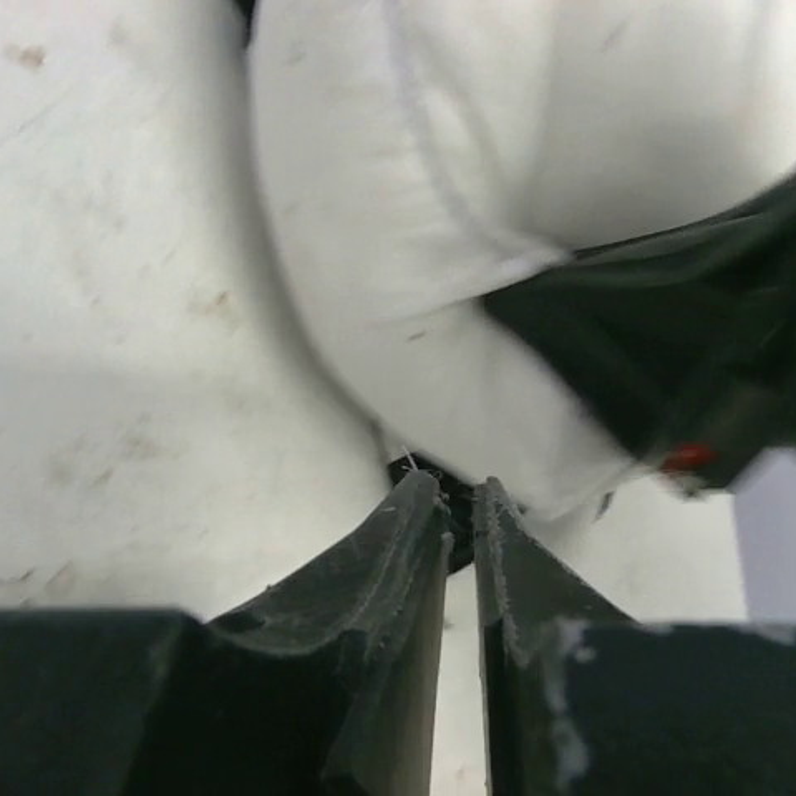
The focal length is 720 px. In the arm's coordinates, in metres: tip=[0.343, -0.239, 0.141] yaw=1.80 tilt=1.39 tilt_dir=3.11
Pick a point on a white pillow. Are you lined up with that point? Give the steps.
White pillow: pixel (528, 150)
Going straight down, the gripper lands at: (121, 546)
Gap right in the picture: about 0.043 m
Gap up in the picture: about 0.121 m
Picture right, in the arm's axes = (cos(yaw), sin(yaw)) = (cos(1.80), sin(1.80)) = (-0.227, 0.974)
Picture up, in the arm's axes = (-sin(yaw), cos(yaw)) = (-0.974, -0.227)
Move = gap right * picture right + gap up * picture up = 0.043 * (-0.227, 0.974) + 0.121 * (-0.974, -0.227) = (-0.128, 0.014) m
Goal = tip + move = (0.343, -0.239) + (-0.128, 0.014) = (0.215, -0.225) m
Length of the move = sqrt((-0.128)^2 + 0.014^2) = 0.129 m
Lined up (within 0.02 m)? 0.129 >= 0.02, so no
